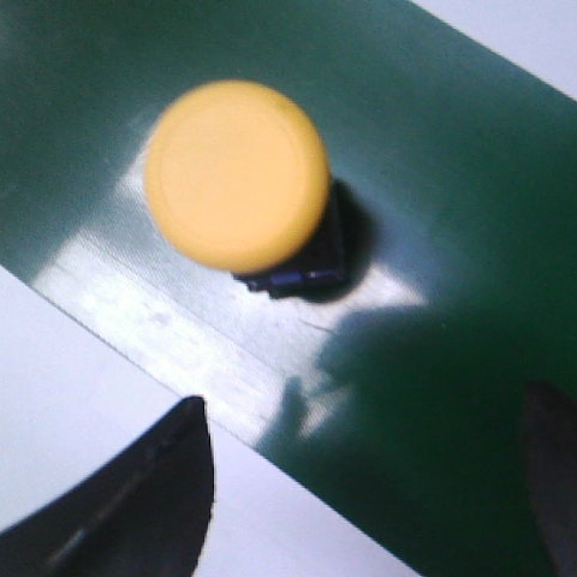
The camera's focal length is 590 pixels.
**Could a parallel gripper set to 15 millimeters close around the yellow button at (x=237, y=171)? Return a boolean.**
False

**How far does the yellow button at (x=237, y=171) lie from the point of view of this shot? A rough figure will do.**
12 centimeters

